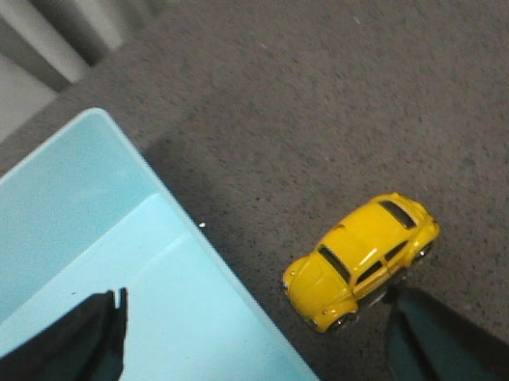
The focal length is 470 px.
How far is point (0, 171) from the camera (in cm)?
48.6
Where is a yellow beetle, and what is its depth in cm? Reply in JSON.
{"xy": [368, 250], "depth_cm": 28.3}
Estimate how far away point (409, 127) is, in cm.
35.2
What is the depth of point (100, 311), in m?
0.10
